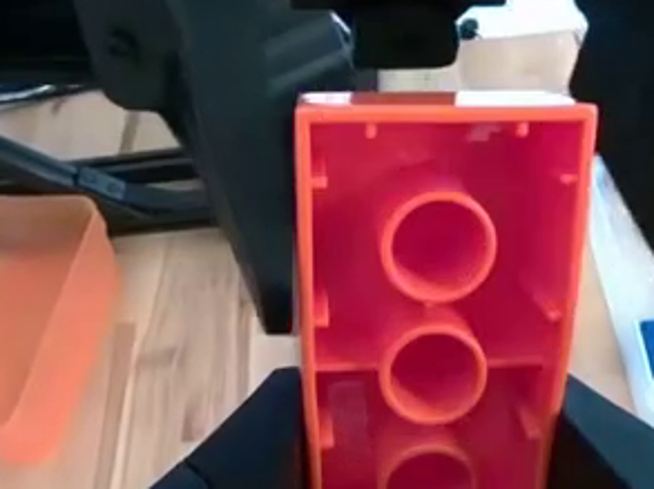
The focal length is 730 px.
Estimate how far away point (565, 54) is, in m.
0.623
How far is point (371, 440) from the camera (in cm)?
9.2
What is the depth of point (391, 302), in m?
0.087
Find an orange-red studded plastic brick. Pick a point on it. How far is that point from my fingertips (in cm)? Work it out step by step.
Where the fingertips would meet: at (411, 398), depth ≈ 10.9 cm
Orange-red studded plastic brick: at (445, 175), depth ≈ 8.2 cm
Ahead = object depth - fingertip depth = 8.2 - 10.9 = -2.7 cm
Right of the fingertips ≈ 0.1 cm
Down from the fingertips ≈ -3.0 cm
Straight-line distance = sqrt(ahead^2 + right^2 + down^2) = sqrt((-2.7)^2 + 0.1^2 + (-3.0)^2) = 4.0 cm
